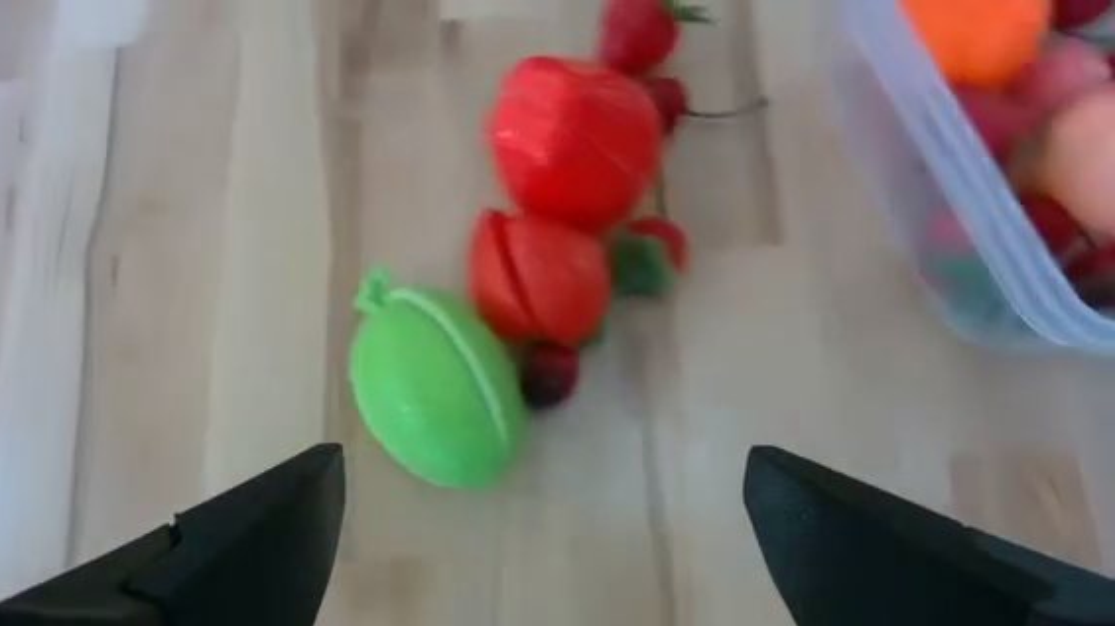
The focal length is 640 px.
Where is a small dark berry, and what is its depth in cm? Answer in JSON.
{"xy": [548, 371], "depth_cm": 21.3}
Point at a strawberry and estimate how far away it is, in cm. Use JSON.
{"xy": [637, 32], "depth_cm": 24.1}
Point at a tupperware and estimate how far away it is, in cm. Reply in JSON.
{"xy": [958, 187], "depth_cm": 17.6}
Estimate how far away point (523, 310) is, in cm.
20.5
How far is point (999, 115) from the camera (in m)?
0.216
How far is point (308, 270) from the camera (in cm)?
25.1
